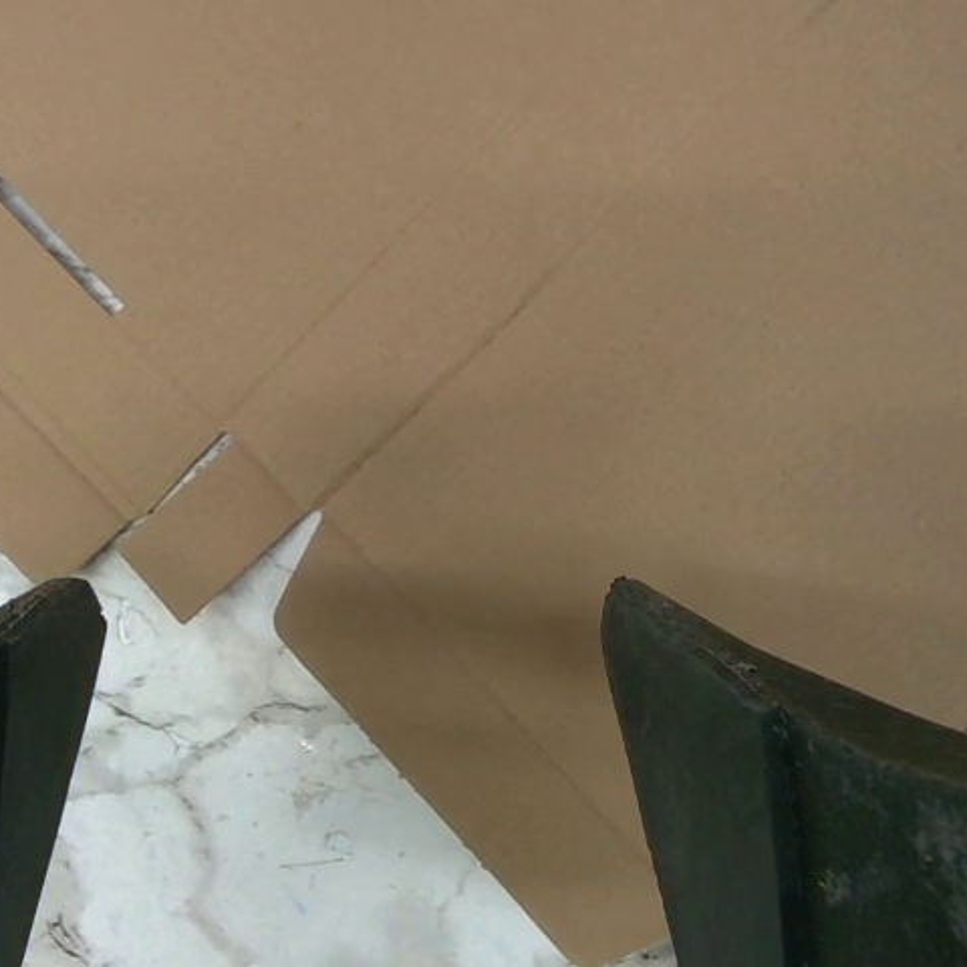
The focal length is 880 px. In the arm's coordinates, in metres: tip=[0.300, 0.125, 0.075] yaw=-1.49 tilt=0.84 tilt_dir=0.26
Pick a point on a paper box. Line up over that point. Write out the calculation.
Paper box: pixel (647, 303)
Spot straight below the gripper: (407, 553)
Error right in the image ≈ 0.055 m
Error up in the image ≈ 0.058 m
Image right, in the arm's axes = (cos(yaw), sin(yaw)) = (cos(-1.49), sin(-1.49)) = (0.081, -0.997)
Image up, in the arm's axes = (-sin(yaw), cos(yaw)) = (0.997, 0.081)
Move = error right · image right + error up · image up = 0.055 · (0.081, -0.997) + 0.058 · (0.997, 0.081) = (0.062, -0.050) m
New position = tip + move = (0.300, 0.125) + (0.062, -0.050) = (0.362, 0.075) m
Distance to move = √(0.062² + (-0.050)²) = 0.080 m
Lined up already (within 0.02 m)? 0.080 ≥ 0.02, so no
